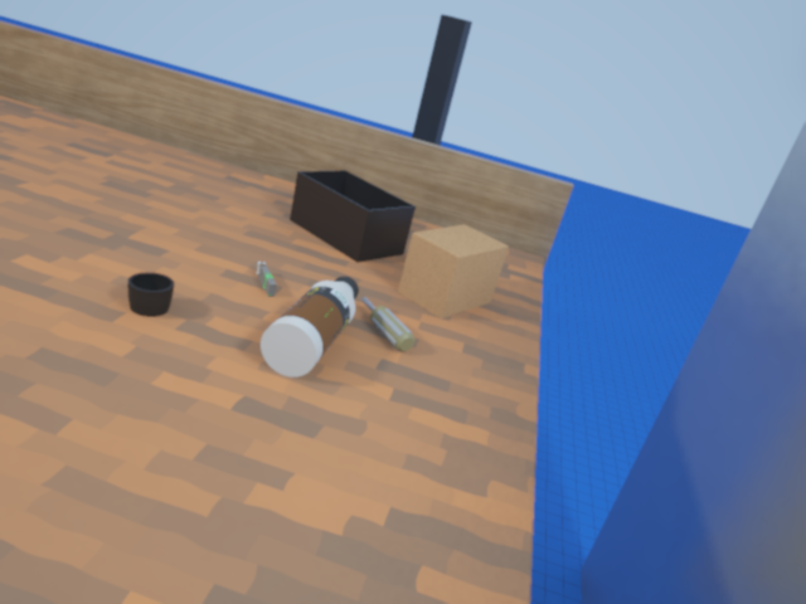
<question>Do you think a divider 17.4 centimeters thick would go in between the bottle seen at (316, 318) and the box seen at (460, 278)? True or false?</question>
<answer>false</answer>
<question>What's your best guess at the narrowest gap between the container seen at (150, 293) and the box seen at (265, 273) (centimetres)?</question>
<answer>10.5 centimeters</answer>
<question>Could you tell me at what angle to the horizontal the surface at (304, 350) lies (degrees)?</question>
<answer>90°</answer>
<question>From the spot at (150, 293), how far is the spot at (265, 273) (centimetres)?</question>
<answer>14.5 centimeters</answer>
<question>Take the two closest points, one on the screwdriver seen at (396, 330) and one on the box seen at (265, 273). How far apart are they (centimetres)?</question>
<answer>9.5 centimeters</answer>
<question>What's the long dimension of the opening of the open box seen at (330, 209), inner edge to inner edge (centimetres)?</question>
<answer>14.4 centimeters</answer>
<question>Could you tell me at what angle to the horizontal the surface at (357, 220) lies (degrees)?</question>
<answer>90°</answer>
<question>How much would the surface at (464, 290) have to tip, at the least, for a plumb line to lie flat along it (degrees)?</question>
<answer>0°</answer>
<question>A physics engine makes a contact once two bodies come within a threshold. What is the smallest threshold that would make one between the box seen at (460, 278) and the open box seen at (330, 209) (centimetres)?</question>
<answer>8.3 centimeters</answer>
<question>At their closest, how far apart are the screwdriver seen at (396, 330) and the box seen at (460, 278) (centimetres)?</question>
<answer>7.1 centimeters</answer>
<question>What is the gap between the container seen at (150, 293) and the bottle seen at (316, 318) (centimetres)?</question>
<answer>10.9 centimeters</answer>
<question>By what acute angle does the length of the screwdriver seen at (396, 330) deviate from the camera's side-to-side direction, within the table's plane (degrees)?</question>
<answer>59°</answer>
